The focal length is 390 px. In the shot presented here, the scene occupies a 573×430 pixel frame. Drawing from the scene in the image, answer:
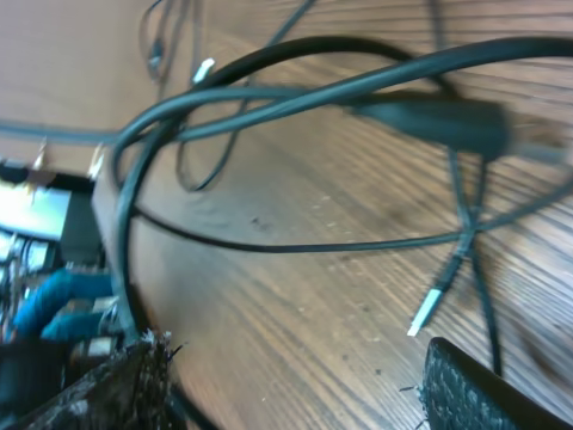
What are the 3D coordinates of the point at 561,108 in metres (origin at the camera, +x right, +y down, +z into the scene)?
(0.115, -0.045, 0.155)

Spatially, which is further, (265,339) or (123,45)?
(123,45)

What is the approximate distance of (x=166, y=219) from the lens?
1.652ft

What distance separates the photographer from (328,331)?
249 mm

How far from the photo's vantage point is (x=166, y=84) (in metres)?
0.567

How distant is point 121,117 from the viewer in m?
0.757

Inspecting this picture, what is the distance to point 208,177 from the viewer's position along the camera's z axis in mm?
417

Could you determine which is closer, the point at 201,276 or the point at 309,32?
the point at 309,32

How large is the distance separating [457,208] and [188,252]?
1.049 ft

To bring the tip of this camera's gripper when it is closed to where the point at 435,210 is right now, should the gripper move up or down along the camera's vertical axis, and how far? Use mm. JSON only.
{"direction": "up", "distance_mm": 37}

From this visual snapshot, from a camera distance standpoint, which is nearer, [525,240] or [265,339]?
[525,240]

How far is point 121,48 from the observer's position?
76.4cm

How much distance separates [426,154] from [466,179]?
0.028 metres

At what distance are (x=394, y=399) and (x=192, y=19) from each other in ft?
1.659

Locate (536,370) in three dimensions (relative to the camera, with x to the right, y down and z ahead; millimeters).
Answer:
(102, 64, 153)

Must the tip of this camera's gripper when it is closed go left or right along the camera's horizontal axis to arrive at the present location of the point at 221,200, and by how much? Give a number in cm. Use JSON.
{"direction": "left", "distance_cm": 6.8}

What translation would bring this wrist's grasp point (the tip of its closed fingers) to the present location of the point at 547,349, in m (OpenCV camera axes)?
(0.101, 0.020, 0.056)

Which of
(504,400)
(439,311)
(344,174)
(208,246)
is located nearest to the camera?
(504,400)

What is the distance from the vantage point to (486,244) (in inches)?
6.88

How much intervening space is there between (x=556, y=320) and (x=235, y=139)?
30.0 centimetres

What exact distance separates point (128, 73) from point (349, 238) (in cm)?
68.0

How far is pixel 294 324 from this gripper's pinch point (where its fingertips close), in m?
0.188

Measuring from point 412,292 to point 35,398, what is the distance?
35.6 cm

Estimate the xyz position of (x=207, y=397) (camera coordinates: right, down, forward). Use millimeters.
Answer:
(-74, 171, 367)

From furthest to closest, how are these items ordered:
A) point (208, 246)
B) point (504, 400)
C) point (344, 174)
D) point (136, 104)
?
point (136, 104)
point (208, 246)
point (344, 174)
point (504, 400)

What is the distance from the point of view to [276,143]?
32.2cm

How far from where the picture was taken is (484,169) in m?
0.179
